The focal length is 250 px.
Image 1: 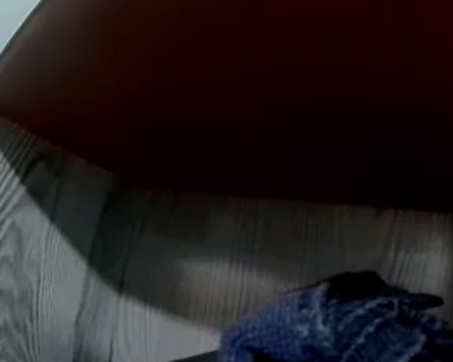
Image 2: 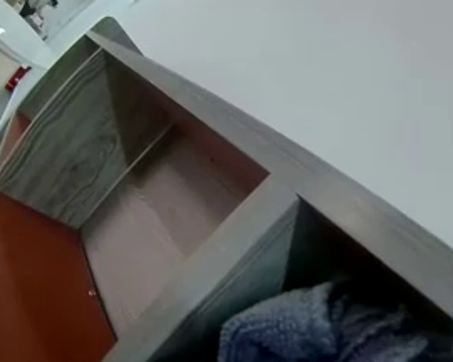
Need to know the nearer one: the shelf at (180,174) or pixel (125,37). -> The shelf at (180,174)
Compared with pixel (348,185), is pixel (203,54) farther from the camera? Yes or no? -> Yes
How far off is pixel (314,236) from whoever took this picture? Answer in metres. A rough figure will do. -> About 0.08 meters
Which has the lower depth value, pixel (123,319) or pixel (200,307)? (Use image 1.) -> Pixel (200,307)
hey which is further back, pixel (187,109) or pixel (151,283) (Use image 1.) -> Pixel (151,283)
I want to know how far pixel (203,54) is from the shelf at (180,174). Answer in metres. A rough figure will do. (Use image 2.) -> About 0.27 meters
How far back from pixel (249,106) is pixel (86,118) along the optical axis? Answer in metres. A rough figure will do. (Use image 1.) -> About 0.04 meters
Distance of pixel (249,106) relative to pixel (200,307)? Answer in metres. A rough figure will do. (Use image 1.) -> About 0.13 meters
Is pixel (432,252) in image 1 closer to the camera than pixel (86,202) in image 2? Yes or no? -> Yes
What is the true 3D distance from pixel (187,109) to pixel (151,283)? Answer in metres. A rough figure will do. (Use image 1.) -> About 0.14 meters
